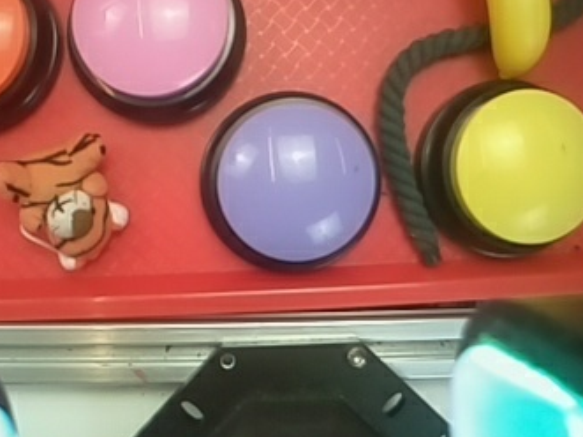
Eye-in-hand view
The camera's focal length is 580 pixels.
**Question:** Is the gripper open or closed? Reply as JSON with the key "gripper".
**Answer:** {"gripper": "open"}

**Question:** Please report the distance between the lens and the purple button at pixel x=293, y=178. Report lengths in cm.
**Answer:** It's about 25.9 cm away.

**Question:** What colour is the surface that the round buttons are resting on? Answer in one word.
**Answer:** Red

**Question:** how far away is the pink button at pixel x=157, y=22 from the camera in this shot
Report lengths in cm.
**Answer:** 25.2 cm or so.

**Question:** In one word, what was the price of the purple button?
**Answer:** Unknown

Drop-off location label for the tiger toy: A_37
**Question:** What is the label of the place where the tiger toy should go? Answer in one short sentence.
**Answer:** The tiger toy should go to A_37.

